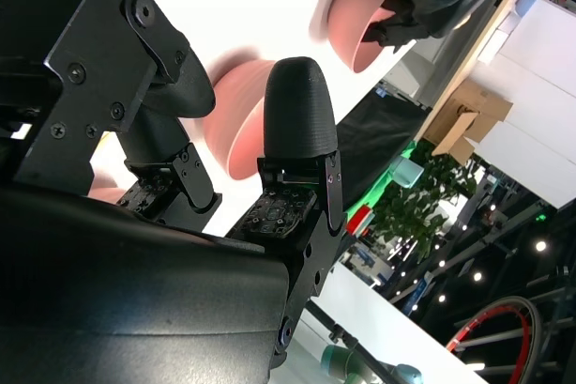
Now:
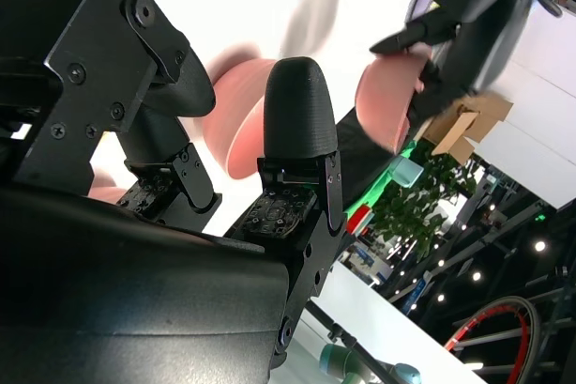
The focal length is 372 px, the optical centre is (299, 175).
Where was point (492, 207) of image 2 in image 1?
[493, 207]
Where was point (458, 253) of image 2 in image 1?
[459, 253]
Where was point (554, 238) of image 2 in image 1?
[555, 238]
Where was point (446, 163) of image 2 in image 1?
[446, 164]
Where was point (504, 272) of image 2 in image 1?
[505, 272]
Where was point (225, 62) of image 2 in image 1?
[226, 63]
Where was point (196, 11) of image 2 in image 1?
[197, 13]
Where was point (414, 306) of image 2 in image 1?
[415, 307]
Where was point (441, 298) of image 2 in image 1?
[442, 298]
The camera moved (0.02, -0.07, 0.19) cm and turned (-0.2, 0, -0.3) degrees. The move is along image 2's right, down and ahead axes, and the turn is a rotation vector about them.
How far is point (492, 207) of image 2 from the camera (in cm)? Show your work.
Same point in image 1: (493, 207)
Lens distortion: small
Without the rotation = (493, 207) rotated by (0.2, 0, 0.3) degrees = (493, 207)
Disparity in x = 493 - 492 = 1 px, too small to triangulate
Depth by eye ~ 454.5 cm
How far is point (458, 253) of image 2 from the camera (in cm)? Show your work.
Same point in image 1: (459, 253)
Lens distortion: small
Without the rotation = (459, 253) rotated by (0.2, 0, 0.3) degrees = (458, 252)
Disparity in y = 252 - 253 = -1 px, too small to triangulate
Depth by eye ~ 492.2 cm
